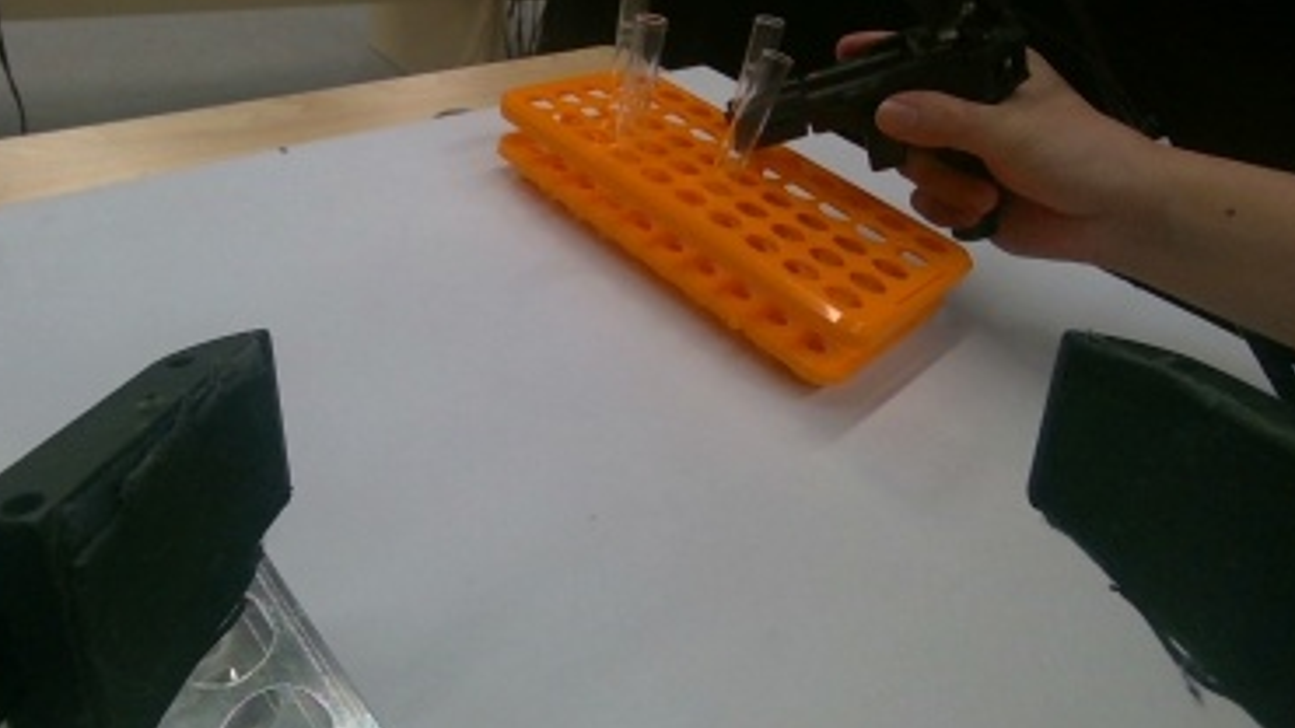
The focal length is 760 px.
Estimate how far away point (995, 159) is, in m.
0.356
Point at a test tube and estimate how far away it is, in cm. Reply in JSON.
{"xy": [754, 103], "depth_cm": 36.7}
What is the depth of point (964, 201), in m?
0.384
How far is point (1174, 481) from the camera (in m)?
0.075
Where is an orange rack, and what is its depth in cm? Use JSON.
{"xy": [817, 271], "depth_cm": 34.1}
